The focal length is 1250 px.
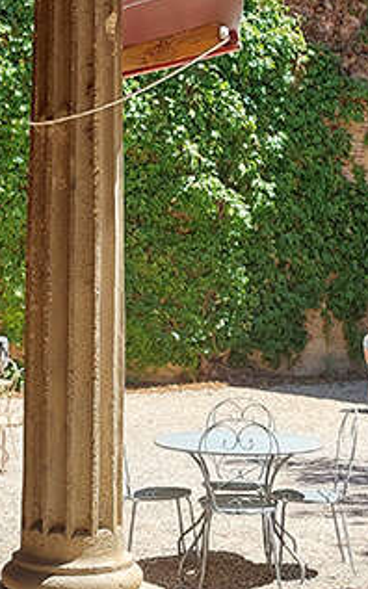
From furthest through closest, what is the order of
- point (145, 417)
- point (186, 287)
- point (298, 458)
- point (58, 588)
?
point (186, 287), point (145, 417), point (298, 458), point (58, 588)

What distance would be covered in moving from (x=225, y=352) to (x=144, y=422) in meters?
3.88

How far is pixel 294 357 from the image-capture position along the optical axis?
15879 millimetres

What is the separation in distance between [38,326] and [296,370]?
12.9 metres

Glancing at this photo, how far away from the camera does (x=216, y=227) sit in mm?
15201

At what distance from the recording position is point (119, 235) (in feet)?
10.4

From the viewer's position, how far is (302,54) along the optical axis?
626 inches

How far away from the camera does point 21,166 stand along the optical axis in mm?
13847

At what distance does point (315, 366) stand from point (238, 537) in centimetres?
894

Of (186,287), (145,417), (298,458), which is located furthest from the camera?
(186,287)

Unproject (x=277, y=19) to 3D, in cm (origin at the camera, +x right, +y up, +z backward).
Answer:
(120, 349, -1571)

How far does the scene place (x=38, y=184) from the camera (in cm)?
315

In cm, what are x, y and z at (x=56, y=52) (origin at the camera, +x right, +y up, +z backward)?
(-32, 61, -310)

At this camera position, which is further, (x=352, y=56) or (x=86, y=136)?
(x=352, y=56)

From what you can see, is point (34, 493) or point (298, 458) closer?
point (34, 493)

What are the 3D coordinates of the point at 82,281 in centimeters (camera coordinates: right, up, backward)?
(-25, 3, -310)

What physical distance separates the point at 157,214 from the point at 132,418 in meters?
3.61

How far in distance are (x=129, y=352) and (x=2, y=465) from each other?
5.71 meters

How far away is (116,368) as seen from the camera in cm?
316

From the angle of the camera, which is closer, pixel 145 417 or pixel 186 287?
pixel 145 417

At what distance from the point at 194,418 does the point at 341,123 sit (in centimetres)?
586

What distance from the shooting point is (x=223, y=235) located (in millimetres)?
15191

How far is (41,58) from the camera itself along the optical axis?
315 centimetres
